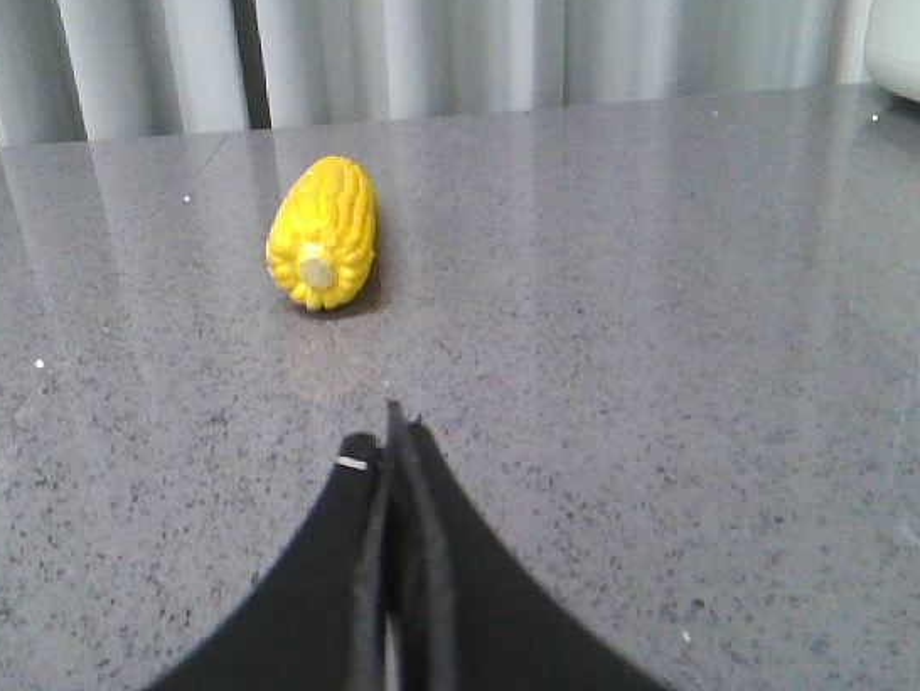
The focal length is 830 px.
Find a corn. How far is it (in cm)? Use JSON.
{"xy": [319, 248], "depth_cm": 37.6}
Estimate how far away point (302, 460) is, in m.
0.289
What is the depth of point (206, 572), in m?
0.243
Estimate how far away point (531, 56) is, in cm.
72.6
